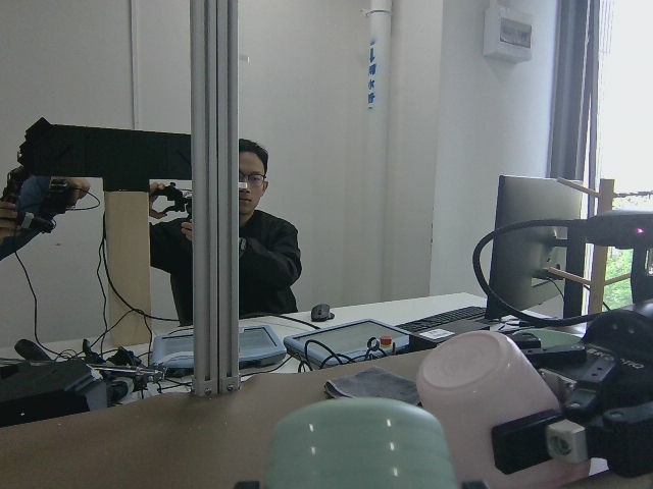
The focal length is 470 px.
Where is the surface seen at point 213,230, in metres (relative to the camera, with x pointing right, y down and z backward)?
(-0.161, -0.024, -0.674)

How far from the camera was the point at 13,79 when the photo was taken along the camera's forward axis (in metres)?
2.18

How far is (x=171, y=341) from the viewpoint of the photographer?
118.1cm

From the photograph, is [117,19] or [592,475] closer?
[592,475]

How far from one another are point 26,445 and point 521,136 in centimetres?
276.4

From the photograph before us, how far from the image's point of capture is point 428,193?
245.9cm

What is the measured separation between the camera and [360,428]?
13.4 centimetres

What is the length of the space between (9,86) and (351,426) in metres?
2.64

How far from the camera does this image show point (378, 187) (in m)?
2.69

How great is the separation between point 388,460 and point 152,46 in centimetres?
268.5

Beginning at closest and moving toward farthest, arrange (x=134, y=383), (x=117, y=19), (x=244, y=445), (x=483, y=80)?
(x=244, y=445), (x=134, y=383), (x=117, y=19), (x=483, y=80)

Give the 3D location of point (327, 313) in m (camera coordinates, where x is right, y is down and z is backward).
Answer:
(0.000, 0.207, -1.482)

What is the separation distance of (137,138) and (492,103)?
2019 millimetres

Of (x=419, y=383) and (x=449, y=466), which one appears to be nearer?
(x=449, y=466)

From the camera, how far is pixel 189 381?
100.9 cm

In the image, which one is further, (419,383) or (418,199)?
(418,199)

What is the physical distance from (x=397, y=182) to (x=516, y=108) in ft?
2.65

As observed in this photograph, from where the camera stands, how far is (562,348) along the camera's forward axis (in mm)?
363

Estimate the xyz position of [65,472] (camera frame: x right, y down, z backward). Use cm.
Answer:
(-28.1, 24.2, -50.7)

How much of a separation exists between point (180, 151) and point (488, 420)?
1.11 m

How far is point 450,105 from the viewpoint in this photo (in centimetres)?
242.0

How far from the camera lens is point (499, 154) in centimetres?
265.1

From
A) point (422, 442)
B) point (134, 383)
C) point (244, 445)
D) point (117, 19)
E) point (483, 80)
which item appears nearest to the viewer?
point (422, 442)
